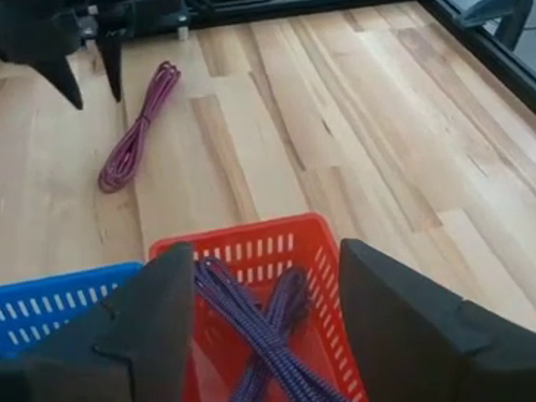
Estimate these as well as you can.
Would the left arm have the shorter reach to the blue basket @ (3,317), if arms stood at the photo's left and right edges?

yes

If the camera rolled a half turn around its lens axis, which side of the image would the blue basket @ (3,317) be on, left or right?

right

